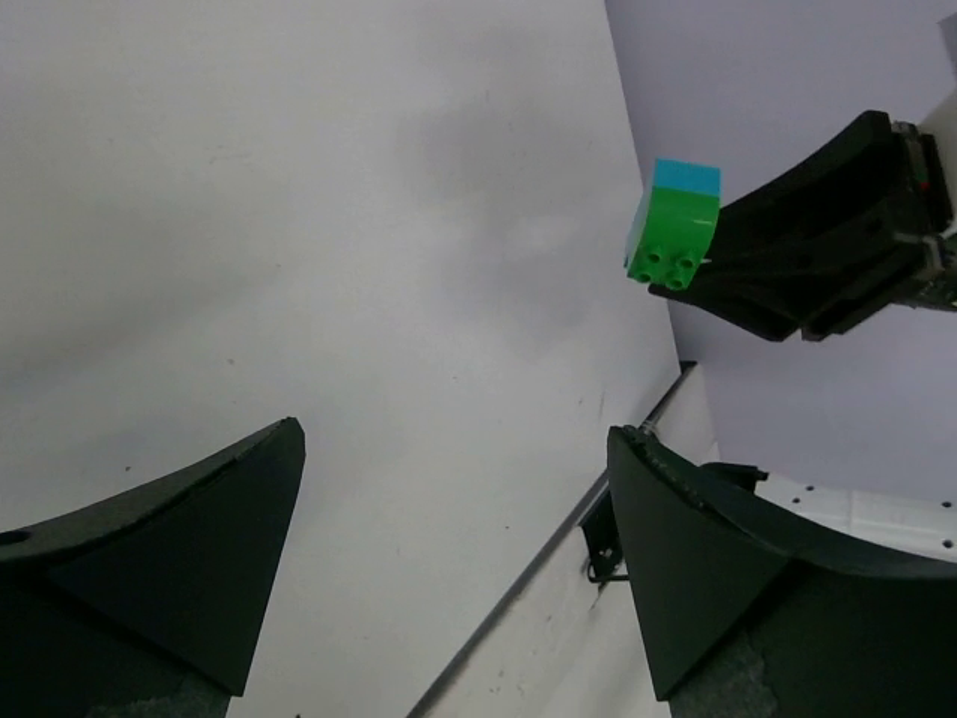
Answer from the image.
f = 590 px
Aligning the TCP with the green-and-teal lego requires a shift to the right.
